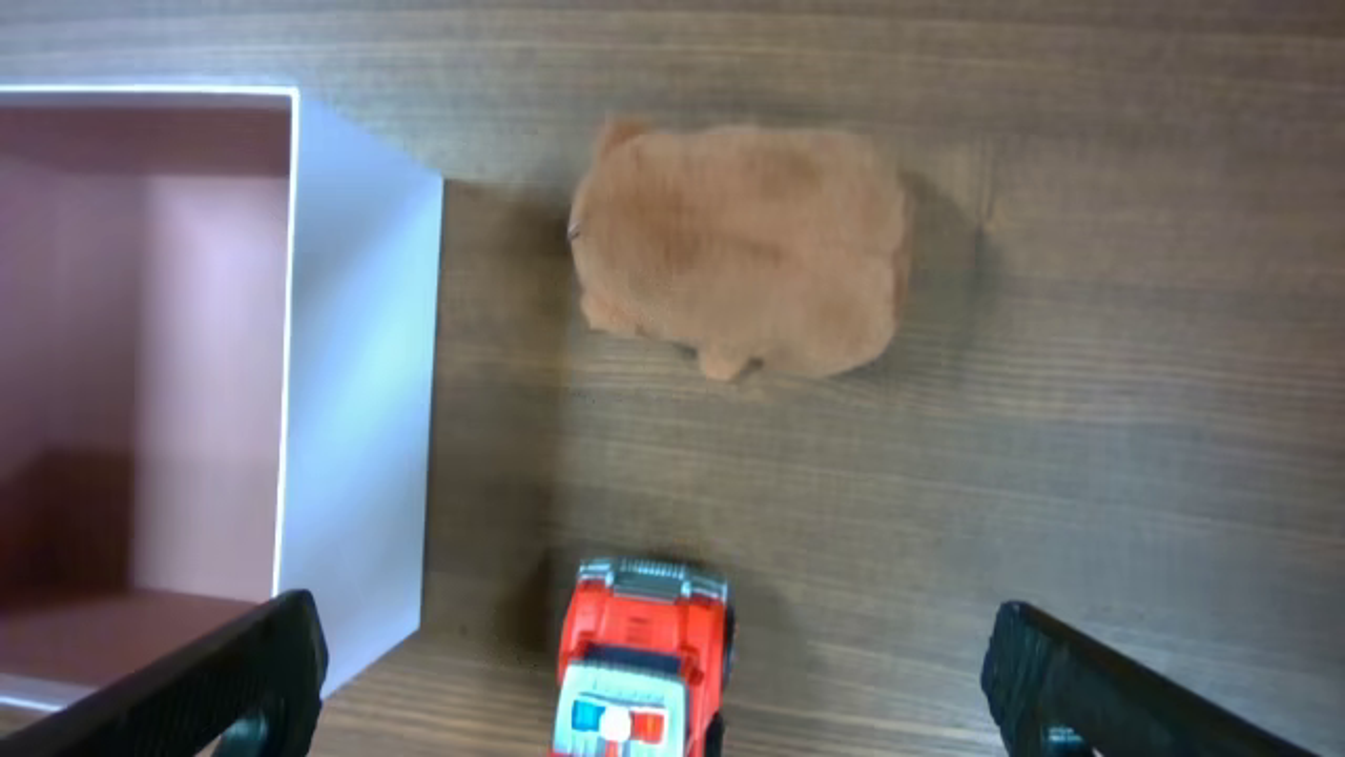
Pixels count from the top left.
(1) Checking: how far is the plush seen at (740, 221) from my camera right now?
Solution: Around 18.2 cm.
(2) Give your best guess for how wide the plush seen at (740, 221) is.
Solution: Around 10.1 cm.
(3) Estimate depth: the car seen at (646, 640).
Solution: Around 22.3 cm.
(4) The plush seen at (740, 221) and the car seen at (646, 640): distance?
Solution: Around 13.7 cm.
